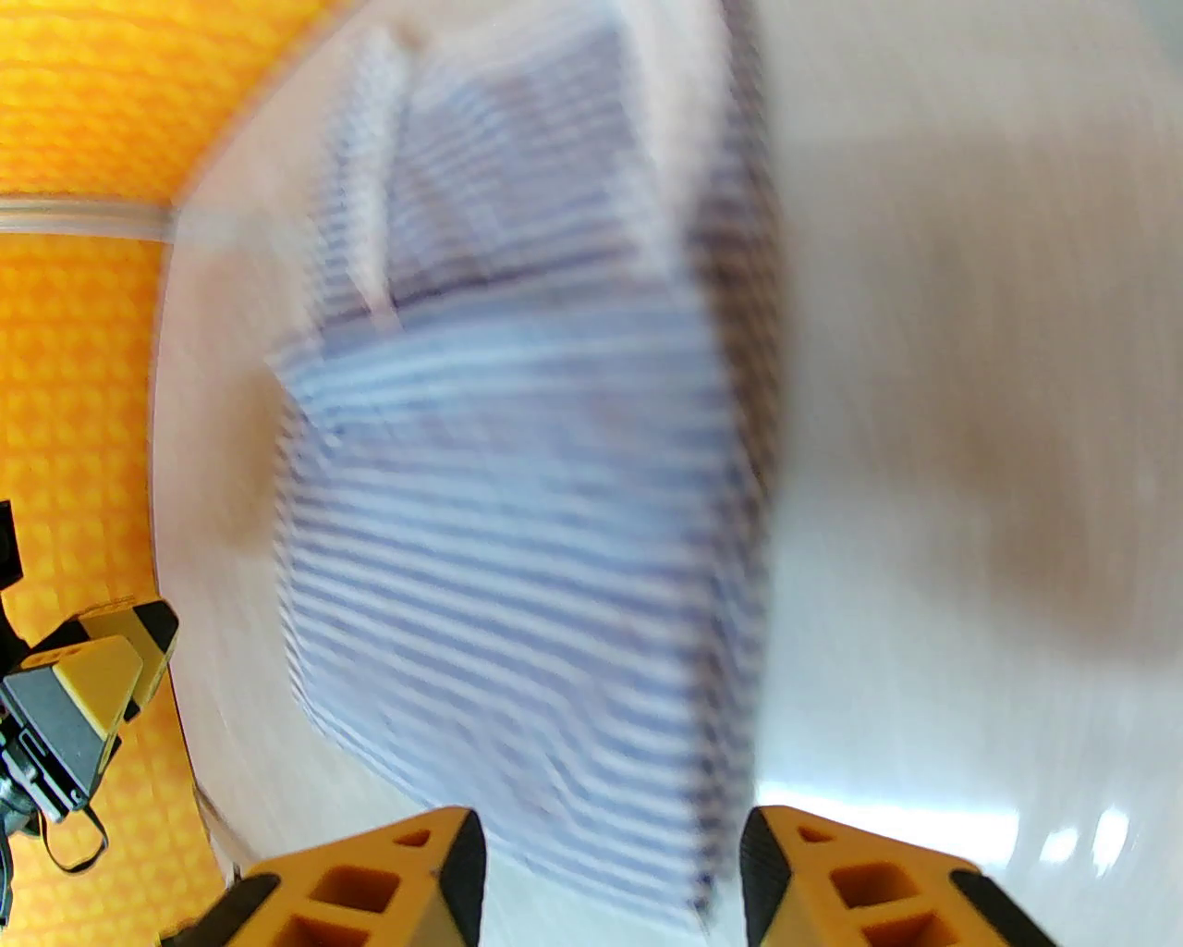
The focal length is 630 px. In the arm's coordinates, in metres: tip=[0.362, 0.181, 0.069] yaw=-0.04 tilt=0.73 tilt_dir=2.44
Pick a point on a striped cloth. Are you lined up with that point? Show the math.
Striped cloth: at (528, 451)
Where the gripper would land if lowered vertically: (761, 687)
Gap right in the image ≈ -0.075 m
Gap up in the image ≈ 0.059 m
Image right, in the arm's axes = (cos(yaw), sin(yaw)) = (cos(-0.04), sin(-0.04)) = (0.999, -0.040)
Image up, in the arm's axes = (-sin(yaw), cos(yaw)) = (0.040, 0.999)
Move = gap right × image right + gap up × image up = -0.075 × (0.999, -0.040) + 0.059 × (0.040, 0.999) = (-0.073, 0.062) m
New position = tip + move = (0.362, 0.181) + (-0.073, 0.062) = (0.289, 0.243) m
Distance to move = √((-0.073)² + 0.062²) = 0.096 m
Lined up (within 0.02 m)? 0.096 ≥ 0.02, so no
